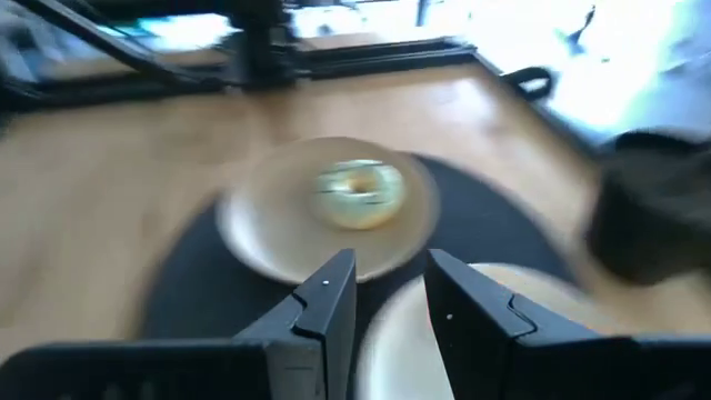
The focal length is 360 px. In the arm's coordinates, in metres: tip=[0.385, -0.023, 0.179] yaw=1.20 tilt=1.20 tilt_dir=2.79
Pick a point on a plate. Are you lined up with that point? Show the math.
Plate: pixel (267, 240)
Spot straight below the gripper: below the image
Offset right in the image ≈ -0.106 m
Offset up in the image ≈ 0.154 m
Image right, in the arm's axes = (cos(yaw), sin(yaw)) = (cos(1.20), sin(1.20)) = (0.362, 0.932)
Image up, in the arm's axes = (-sin(yaw), cos(yaw)) = (-0.932, 0.362)
Move = offset right · image right + offset up · image up = -0.106 · (0.362, 0.932) + 0.154 · (-0.932, 0.362) = (-0.182, -0.043) m
Goal = tip + move = (0.385, -0.023) + (-0.182, -0.043) = (0.203, -0.066) m
Distance to move = √((-0.182)² + (-0.043)²) = 0.187 m
Lined up (within 0.02 m)? 0.187 ≥ 0.02, so no
